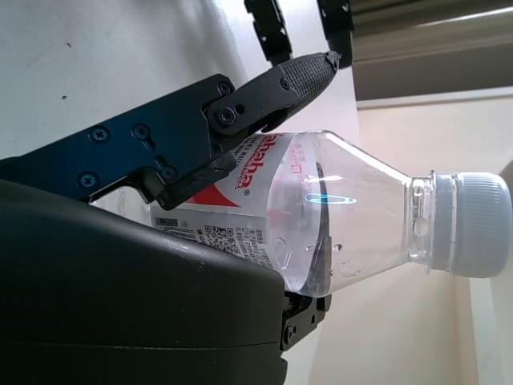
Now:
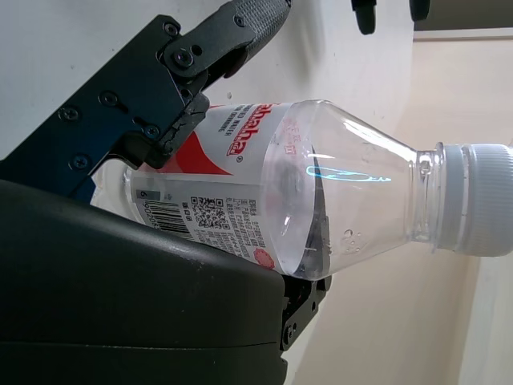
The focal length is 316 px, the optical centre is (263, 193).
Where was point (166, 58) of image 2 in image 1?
moved
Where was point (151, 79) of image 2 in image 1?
moved
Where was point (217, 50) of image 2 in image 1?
moved
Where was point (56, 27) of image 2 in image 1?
out of view
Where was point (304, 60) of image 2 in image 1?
hidden
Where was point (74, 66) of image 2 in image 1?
out of view
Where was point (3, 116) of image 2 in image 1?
out of view
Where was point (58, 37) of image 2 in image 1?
out of view
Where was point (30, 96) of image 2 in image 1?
out of view
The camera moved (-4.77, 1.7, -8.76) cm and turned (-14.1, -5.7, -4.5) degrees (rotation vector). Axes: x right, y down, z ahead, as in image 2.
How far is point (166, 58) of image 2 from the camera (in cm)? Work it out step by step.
Same point in image 1: it moved, so can't triangulate
Depth ≈ 7.9 cm
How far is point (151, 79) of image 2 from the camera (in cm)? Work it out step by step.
Same point in image 1: it moved, so can't triangulate
Depth ≈ 7.7 cm
